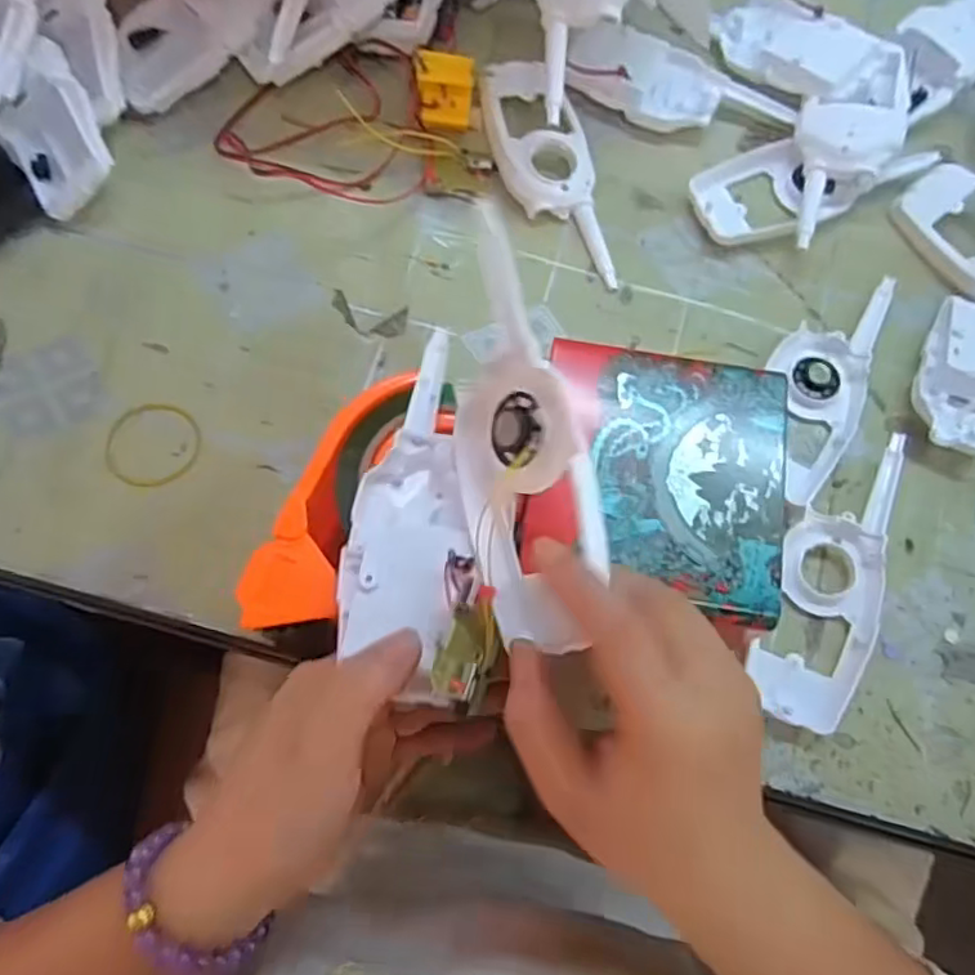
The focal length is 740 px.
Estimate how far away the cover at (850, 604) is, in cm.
39.2
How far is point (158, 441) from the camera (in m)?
0.395
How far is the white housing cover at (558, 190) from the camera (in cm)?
45.8
